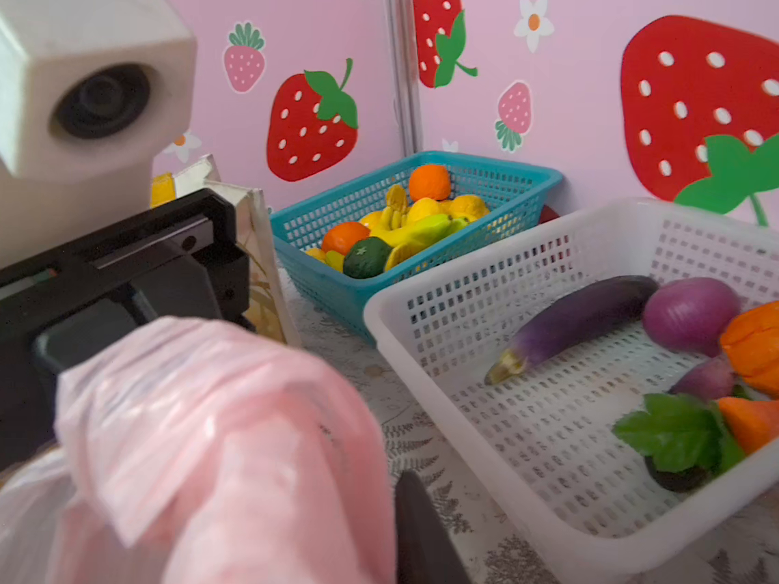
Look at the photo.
Which object is more distant from the gripper's fingertips, the carrot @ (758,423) or the eggplant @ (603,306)?
eggplant
Tell me: left or right, which way does the onion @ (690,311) have to move in this photo to be in line with the gripper?
left
Are the fingertips left or right of the white basket @ (571,485) from this viewpoint?
left
